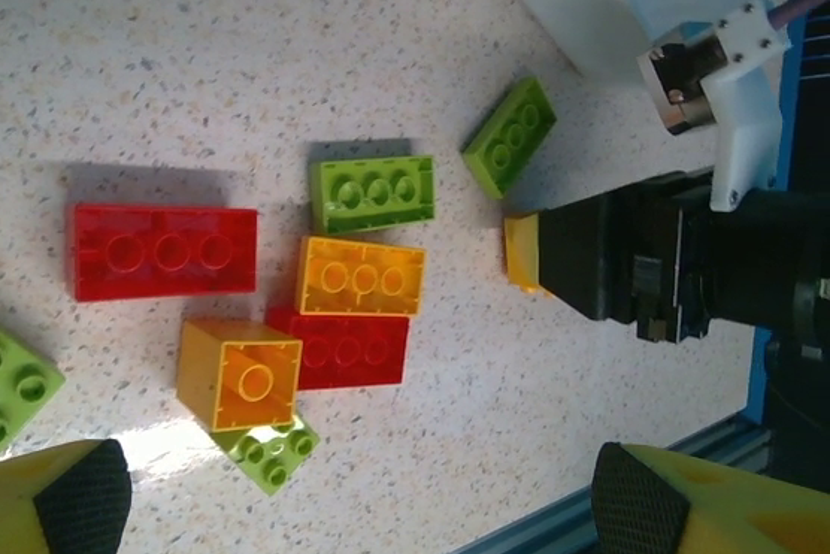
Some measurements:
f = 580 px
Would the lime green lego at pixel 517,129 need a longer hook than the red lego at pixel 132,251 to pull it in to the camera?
yes
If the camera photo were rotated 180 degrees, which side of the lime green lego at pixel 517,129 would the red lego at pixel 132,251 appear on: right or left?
right
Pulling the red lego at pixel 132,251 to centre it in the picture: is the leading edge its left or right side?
right
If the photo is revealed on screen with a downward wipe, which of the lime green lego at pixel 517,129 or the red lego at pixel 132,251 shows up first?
the lime green lego
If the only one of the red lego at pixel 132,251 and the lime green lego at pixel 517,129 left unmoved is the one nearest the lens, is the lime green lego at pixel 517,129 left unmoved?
no
